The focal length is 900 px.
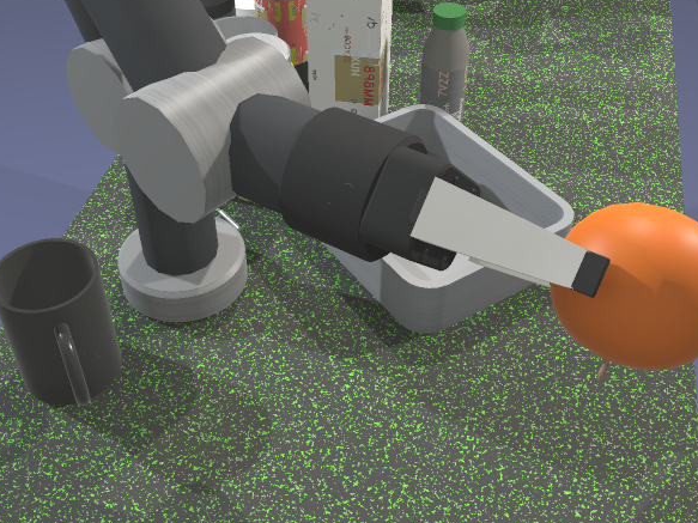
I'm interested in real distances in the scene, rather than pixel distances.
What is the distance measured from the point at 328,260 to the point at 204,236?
0.408 ft

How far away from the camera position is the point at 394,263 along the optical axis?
2.315ft

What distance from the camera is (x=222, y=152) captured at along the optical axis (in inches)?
19.29

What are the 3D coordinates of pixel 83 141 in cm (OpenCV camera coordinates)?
(-63.8, -28.8, 214.0)

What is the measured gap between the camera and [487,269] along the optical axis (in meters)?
0.709

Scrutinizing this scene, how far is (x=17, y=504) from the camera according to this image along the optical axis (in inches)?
23.77

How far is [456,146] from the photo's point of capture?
2.795 ft

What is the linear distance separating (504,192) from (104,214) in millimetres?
366

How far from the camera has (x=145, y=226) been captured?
2.269 ft

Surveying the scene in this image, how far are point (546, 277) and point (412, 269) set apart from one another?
0.370 metres

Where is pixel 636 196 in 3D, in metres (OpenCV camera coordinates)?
(0.264, -0.060, 0.846)

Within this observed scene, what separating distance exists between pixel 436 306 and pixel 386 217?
0.267 m

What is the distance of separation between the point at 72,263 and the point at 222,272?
0.389ft

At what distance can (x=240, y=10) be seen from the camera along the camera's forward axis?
3.458 feet

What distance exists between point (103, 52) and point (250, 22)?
0.350 meters

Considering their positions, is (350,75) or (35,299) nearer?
(35,299)

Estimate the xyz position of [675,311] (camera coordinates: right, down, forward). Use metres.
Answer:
(0.140, 0.022, 0.395)

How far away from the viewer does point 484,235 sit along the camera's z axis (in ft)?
1.339

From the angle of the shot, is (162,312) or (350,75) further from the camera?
(350,75)

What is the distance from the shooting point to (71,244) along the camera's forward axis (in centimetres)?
65.1
